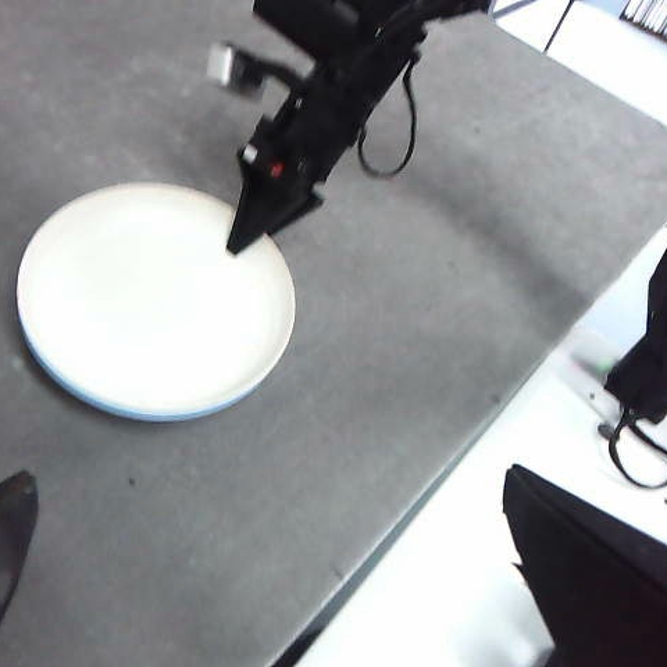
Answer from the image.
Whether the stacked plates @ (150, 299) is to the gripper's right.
No
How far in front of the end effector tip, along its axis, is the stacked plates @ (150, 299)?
15.4 in
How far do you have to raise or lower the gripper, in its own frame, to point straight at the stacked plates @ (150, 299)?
Down by 3.3 in
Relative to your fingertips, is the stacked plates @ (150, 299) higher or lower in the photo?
Higher
